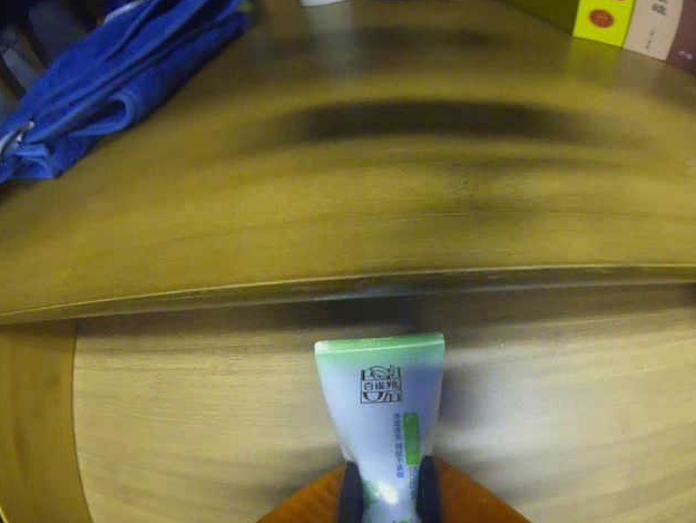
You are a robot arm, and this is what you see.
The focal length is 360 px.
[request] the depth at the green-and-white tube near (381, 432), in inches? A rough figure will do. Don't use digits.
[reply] Four inches
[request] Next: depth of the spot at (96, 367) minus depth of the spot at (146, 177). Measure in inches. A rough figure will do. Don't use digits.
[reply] Four inches
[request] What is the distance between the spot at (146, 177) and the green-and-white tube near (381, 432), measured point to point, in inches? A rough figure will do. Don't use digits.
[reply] Five inches
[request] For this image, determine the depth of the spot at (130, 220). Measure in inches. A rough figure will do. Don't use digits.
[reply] Five inches
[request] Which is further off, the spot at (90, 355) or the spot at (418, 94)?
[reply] The spot at (90, 355)
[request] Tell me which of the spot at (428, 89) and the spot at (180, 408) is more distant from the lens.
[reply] The spot at (180, 408)
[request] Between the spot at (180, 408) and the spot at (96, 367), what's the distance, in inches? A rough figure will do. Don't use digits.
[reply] Four inches
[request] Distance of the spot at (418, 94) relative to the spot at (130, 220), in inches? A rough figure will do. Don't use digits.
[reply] Four inches
